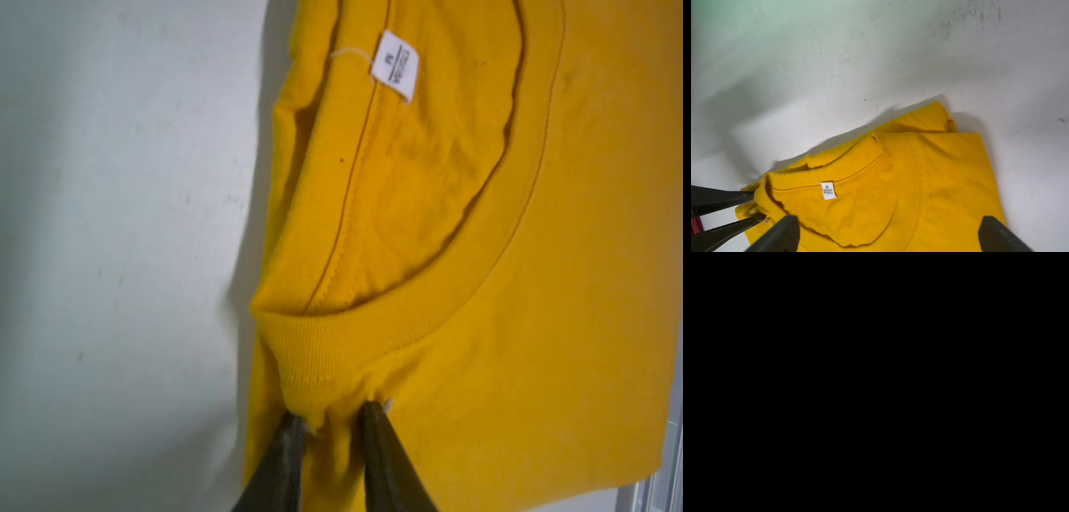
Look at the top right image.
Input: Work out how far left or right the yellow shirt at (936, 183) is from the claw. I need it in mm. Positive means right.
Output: 38
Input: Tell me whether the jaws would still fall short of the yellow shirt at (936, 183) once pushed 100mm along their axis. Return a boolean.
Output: False
